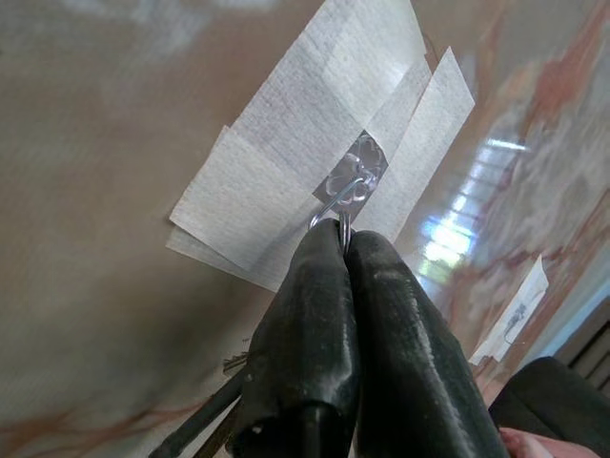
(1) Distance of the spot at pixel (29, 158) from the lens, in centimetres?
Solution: Looks like 6.7 centimetres.
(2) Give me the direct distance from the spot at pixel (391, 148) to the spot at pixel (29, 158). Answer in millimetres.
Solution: My estimate is 100 millimetres.
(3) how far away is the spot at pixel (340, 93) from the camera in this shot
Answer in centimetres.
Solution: Estimated at 10.5 centimetres.
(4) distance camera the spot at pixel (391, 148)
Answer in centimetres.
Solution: I'd estimate 12.9 centimetres.
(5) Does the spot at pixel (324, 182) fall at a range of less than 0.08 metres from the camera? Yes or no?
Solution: no
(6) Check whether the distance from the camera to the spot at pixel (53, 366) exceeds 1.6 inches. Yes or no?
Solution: yes
